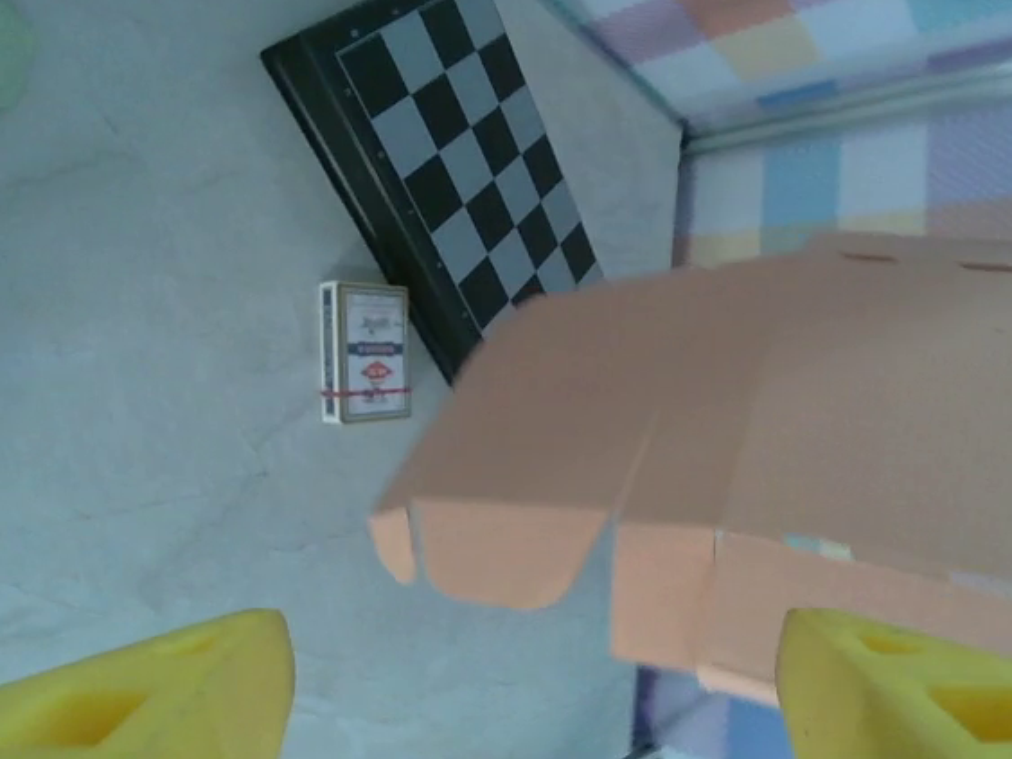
Prompt: the box at x=362, y=315, width
Give it in centimetres. A rough figure will do. Write numbers in words.
Response: Six centimetres.

Prompt: longest dimension the box at x=362, y=315
Give it in centimetres. A rough figure will do. Write numbers in words.
Response: Nine centimetres.

Prompt: Tell me how far it is between the box at x=362, y=315 and the black chessboard at x=405, y=90. Give it in centimetres. A rough figure will do. Write numbers in words.
Response: Fourteen centimetres.

Prompt: Say the depth of the black chessboard at x=405, y=90. Give it in centimetres. A rough figure will do. Write numbers in words.
Response: Forty-five centimetres.

